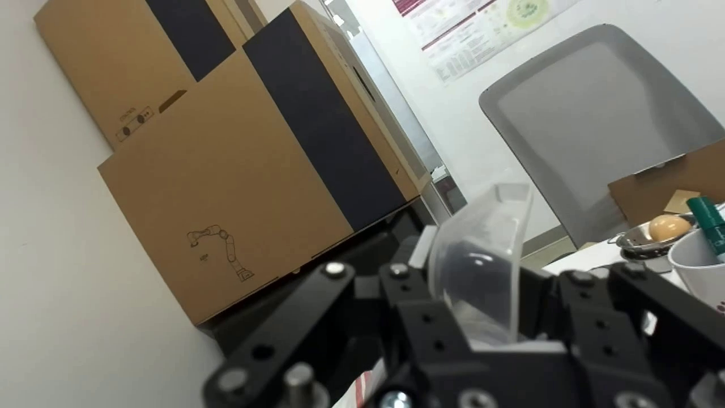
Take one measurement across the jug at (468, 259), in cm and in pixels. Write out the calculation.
Real span ≈ 3.0 cm
Edges: (429, 256), (520, 265)
Span in pixels = √((520 − 429)² + (265 − 256)²) = 91 px
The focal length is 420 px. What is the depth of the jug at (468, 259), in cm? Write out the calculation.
Depth = focal length × real span ÷ span in pixels = 420 × 3.0 ÷ 91 = 13.8 cm
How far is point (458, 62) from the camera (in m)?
3.42
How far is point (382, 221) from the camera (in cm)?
106.9
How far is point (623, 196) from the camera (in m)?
1.04
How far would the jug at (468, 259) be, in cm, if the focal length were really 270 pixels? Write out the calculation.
Depth = focal length × real span ÷ span in pixels = 270 × 3.0 ÷ 91 = 8.9 cm
